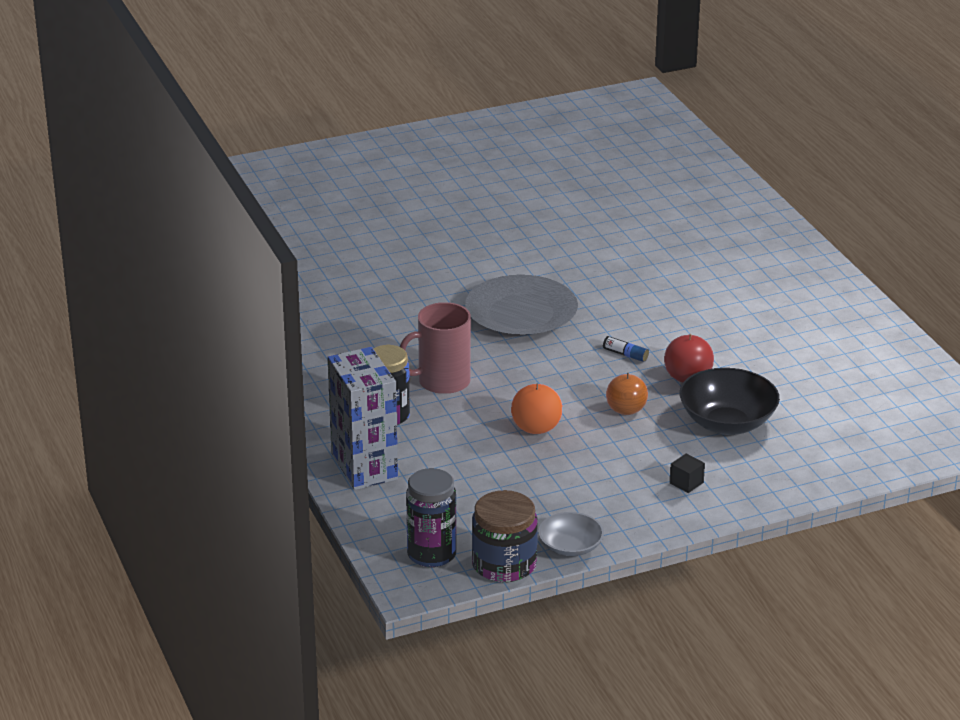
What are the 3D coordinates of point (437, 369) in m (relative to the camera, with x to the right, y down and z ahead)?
(-0.063, 0.014, 3.466)

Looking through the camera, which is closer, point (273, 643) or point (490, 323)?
point (273, 643)

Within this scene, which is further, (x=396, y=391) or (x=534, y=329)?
(x=534, y=329)

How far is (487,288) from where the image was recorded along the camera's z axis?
3.711m

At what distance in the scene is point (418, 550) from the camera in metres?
3.123

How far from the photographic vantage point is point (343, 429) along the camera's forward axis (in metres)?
3.269

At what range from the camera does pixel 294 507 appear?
2871 mm

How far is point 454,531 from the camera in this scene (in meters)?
3.125

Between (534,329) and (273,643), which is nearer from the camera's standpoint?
(273,643)

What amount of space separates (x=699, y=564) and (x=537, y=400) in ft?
3.081

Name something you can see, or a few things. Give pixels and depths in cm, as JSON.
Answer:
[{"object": "battery", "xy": [625, 348], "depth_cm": 356.1}, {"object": "block", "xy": [687, 473], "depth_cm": 326.5}]

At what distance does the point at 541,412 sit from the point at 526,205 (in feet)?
2.279

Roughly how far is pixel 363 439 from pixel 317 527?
3.487 ft

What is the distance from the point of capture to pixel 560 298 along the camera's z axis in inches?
145.34

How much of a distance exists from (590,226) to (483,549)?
96.2 centimetres

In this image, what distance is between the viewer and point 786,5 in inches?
243.23

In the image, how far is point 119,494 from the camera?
4.056 m

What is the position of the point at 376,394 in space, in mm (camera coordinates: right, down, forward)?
(-143, 48, 3212)
